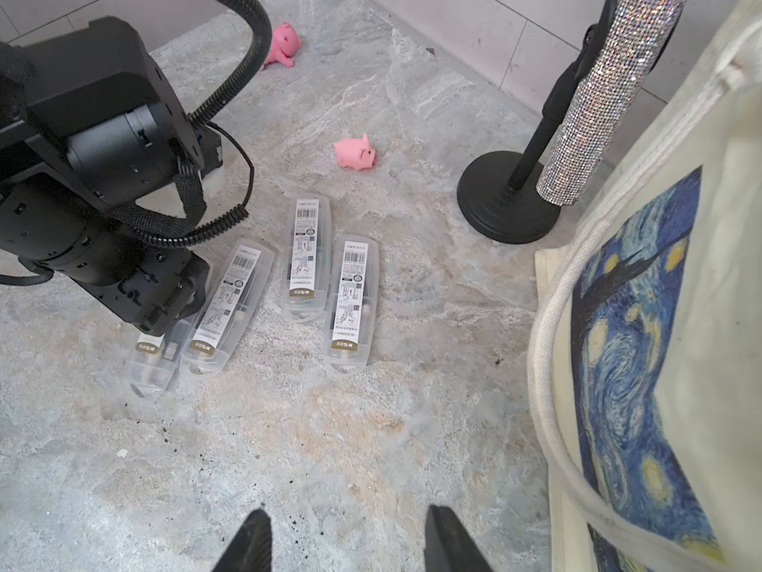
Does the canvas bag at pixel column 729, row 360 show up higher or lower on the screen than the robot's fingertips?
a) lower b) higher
b)

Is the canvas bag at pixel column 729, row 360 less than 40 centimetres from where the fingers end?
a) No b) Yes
b)

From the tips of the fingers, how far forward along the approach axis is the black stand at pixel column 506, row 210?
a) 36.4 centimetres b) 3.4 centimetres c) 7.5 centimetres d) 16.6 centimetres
a)

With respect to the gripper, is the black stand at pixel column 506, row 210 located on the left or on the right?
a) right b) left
a)

